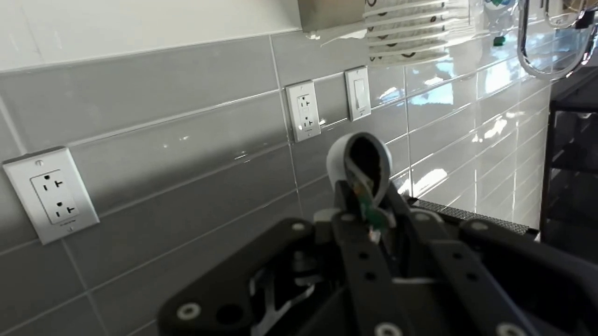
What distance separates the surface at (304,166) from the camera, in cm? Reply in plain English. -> 72.7cm.
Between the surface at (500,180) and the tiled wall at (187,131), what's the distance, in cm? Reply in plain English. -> About 135.4cm apart.
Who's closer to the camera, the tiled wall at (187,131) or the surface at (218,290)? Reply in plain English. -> The surface at (218,290), I think.
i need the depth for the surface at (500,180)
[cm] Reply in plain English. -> Roughly 143.7cm from the viewpoint.
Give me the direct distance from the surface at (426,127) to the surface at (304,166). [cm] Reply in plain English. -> Somewhere around 45.9cm.
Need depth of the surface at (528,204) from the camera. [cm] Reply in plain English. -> Its depth is about 174.3cm.
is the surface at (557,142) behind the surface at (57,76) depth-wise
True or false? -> True
